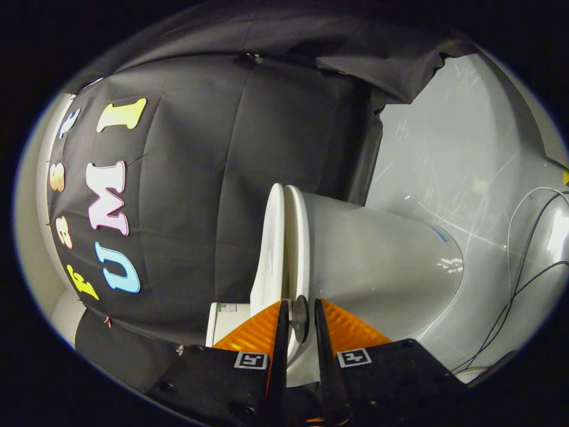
- Give the pixel coordinates of the black cloth wall.
- (200,195)
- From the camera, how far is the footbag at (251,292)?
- I can't see the footbag here.
